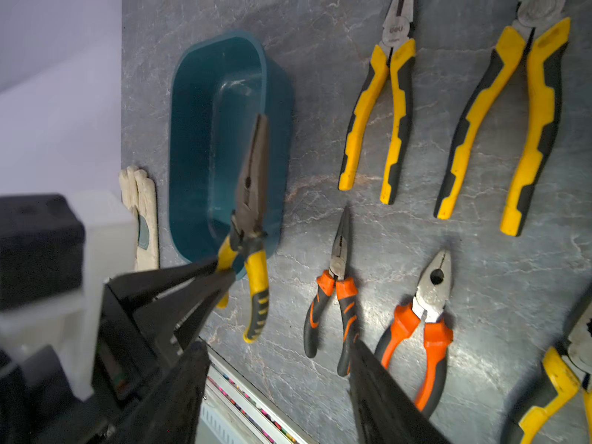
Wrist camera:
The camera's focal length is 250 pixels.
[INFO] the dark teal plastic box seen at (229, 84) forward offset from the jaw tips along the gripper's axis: 31.0 centimetres
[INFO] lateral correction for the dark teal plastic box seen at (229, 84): Left
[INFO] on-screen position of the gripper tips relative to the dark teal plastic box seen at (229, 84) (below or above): Below
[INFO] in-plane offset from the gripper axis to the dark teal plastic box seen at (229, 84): 6.4 centimetres left / 8.6 centimetres up
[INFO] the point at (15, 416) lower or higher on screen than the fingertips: Lower
